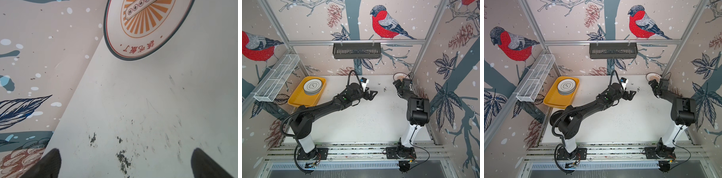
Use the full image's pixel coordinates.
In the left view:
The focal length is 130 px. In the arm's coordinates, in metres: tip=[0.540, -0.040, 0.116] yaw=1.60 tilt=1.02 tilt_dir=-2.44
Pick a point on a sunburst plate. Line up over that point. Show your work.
Sunburst plate: pixel (151, 12)
Where the gripper would land: (181, 139)
Error right in the image ≈ -0.023 m
Error up in the image ≈ 0.174 m
Image right, in the arm's axes = (cos(yaw), sin(yaw)) = (cos(1.60), sin(1.60)) = (-0.029, 1.000)
Image up, in the arm's axes = (-sin(yaw), cos(yaw)) = (-1.000, -0.029)
Move = error right * image right + error up * image up = -0.023 * (-0.029, 1.000) + 0.174 * (-1.000, -0.029) = (-0.173, -0.028) m
New position = tip + move = (0.540, -0.040) + (-0.173, -0.028) = (0.367, -0.068) m
Distance to move = sqrt((-0.173)^2 + (-0.028)^2) = 0.175 m
Lined up to begin with (within 0.02 m)? 0.175 >= 0.02, so no
